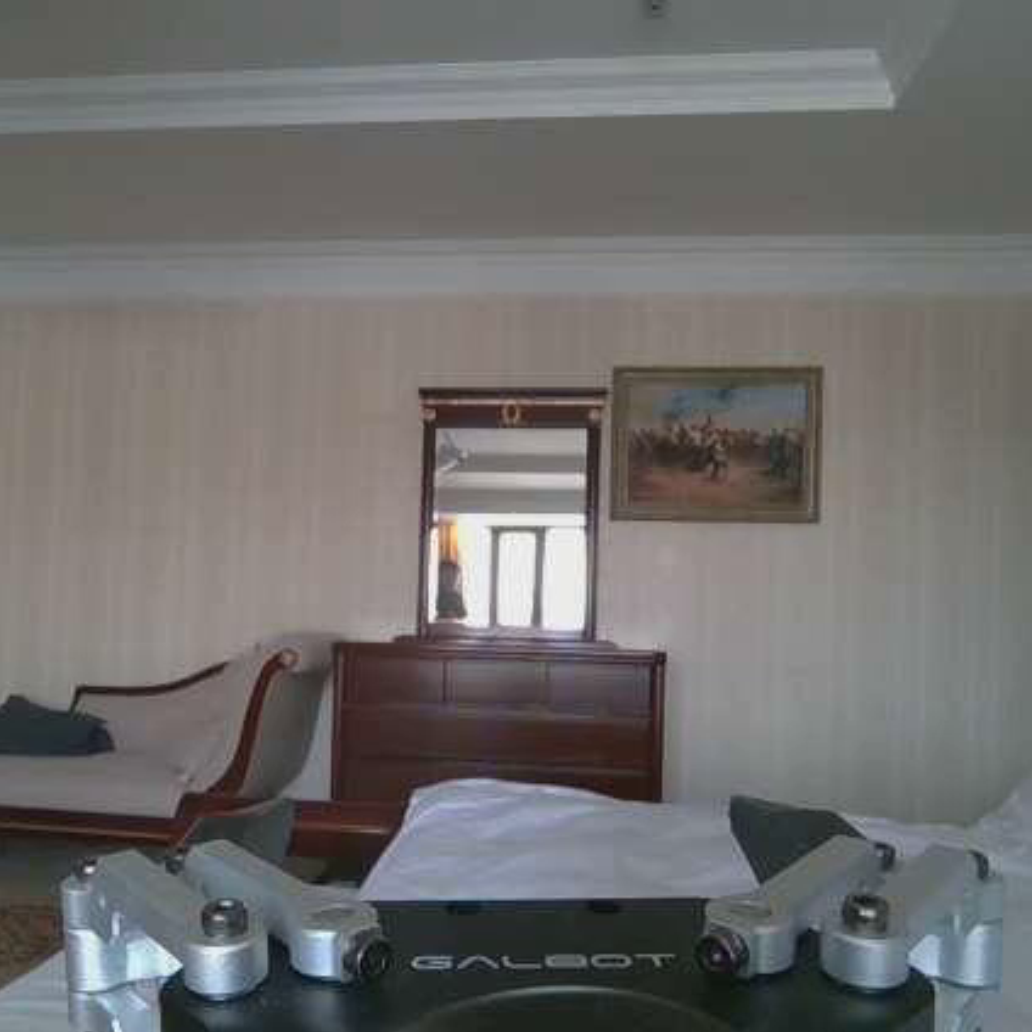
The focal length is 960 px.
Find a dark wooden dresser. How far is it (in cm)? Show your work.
Position in the image: (427, 711)
Edges: (334, 722), (660, 722)
Size in the image = 660 - 334 = 326 px
Actual size: about 108.6 cm
Depth = focal length * actual size / size in the image = 960 * 108.6 / 326 = 319.8 cm
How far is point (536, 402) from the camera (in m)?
3.588
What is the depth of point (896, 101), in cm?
263.3
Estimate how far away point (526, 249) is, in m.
3.667
